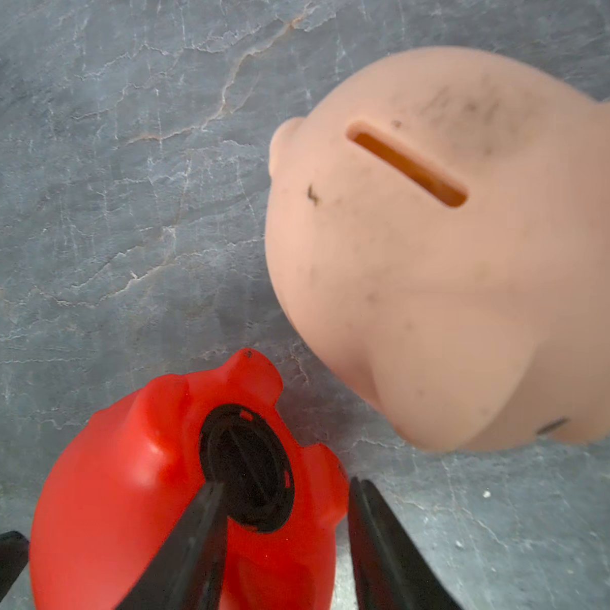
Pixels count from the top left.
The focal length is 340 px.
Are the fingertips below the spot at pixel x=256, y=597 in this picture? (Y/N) N
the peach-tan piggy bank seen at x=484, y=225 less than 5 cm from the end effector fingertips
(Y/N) N
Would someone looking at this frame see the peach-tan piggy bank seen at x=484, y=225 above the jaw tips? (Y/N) Y
